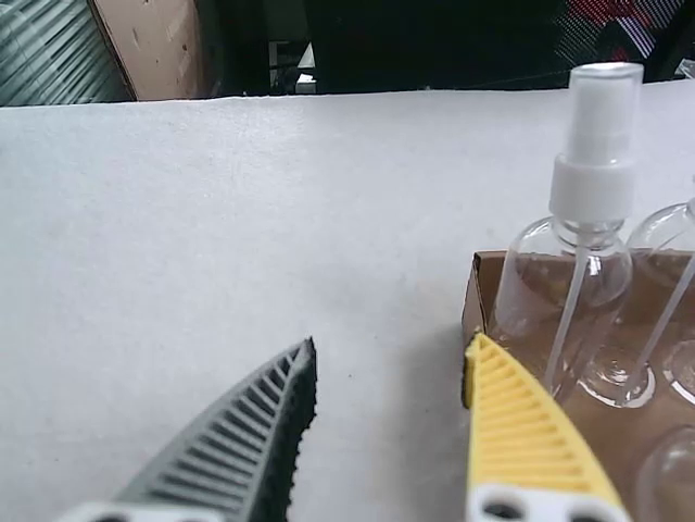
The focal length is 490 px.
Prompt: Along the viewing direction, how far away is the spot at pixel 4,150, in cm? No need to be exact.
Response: about 39 cm

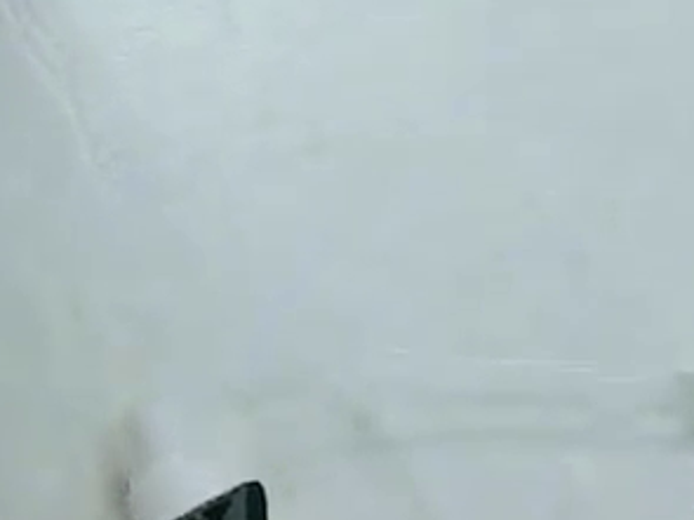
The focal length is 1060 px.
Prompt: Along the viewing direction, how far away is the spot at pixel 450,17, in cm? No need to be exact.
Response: about 37 cm

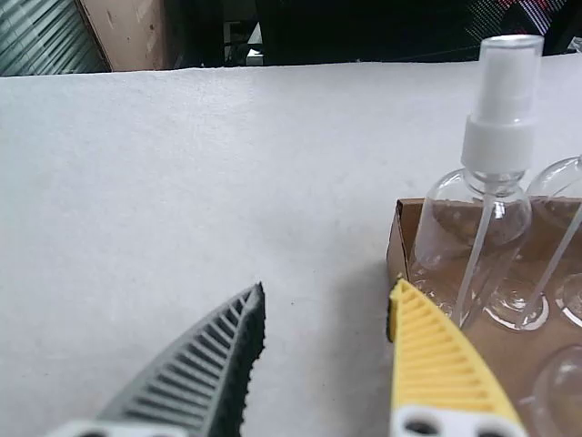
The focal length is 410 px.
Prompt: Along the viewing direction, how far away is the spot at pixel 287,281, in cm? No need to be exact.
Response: about 25 cm

